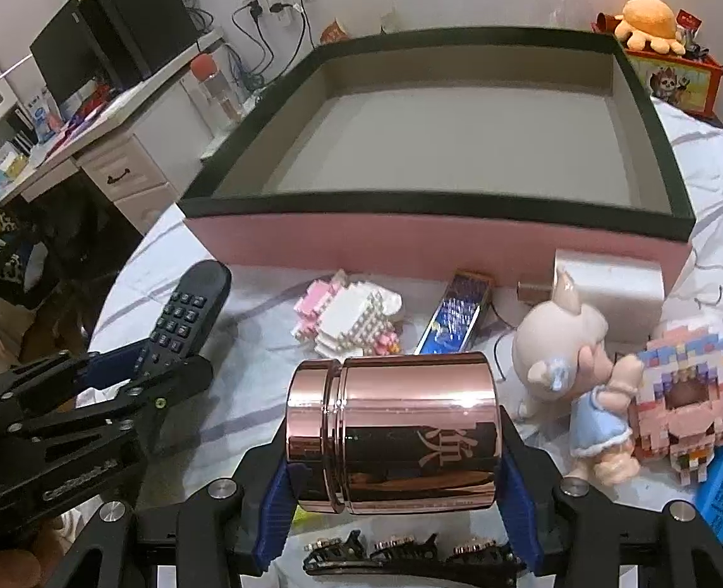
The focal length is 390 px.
Question: If I'm looking through this camera, how far away is the remote near column 191, row 313?
Answer: Roughly 7.6 inches from the viewpoint.

Question: Quick one: depth of the black hair clip near column 416, row 566?
Answer: Its depth is about 4.7 inches.

Question: Let me know the depth of the silver box near column 612, row 294.
Answer: The silver box near column 612, row 294 sits about 5.2 inches away.

Question: What's the distance from my viewpoint to the pig figurine near column 586, row 383?
Answer: I'd estimate 4.7 inches.

Question: Would you say the point at column 364, row 19 lies more than 23 inches from where the camera is? (yes/no)
Answer: Yes.

Question: At what distance from the camera does the blue flat box near column 457, row 313 appear?
Answer: Maybe 6.9 inches.

